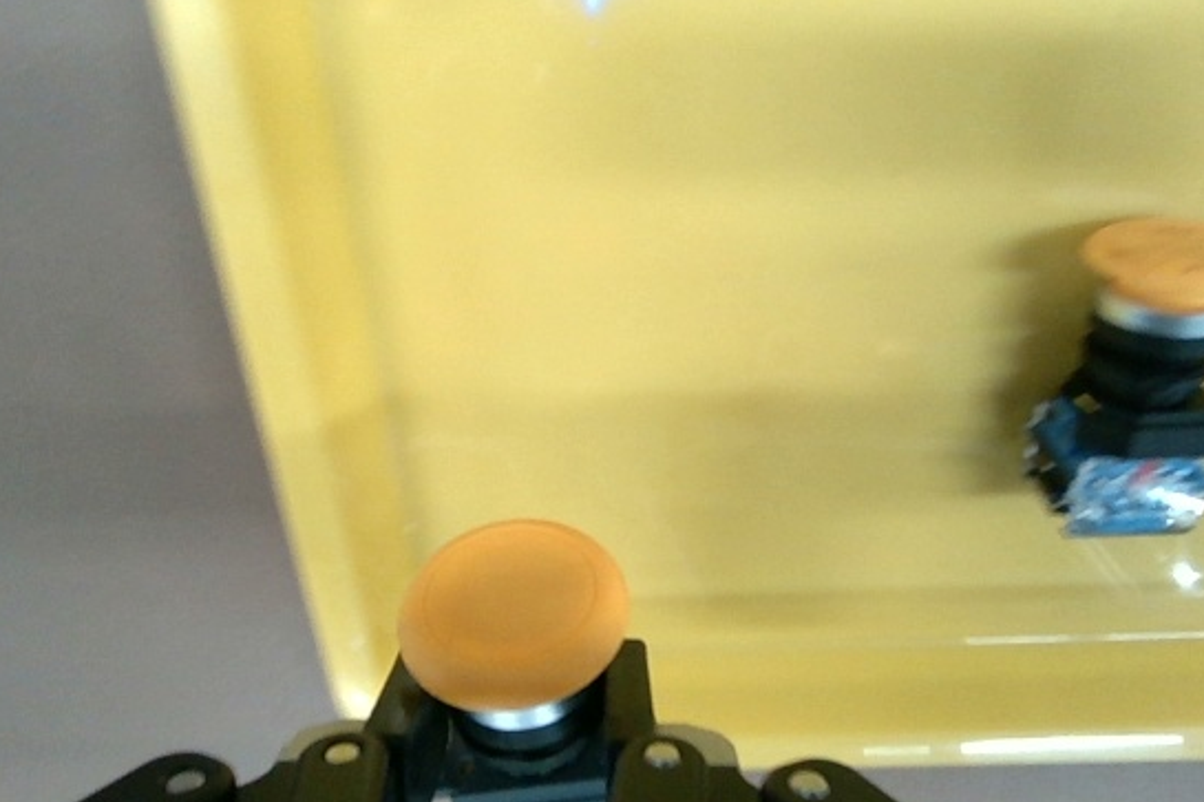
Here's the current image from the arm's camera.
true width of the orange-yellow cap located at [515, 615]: 3.9cm
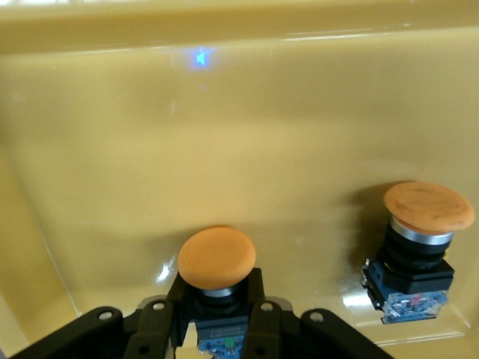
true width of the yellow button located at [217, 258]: 3.7cm
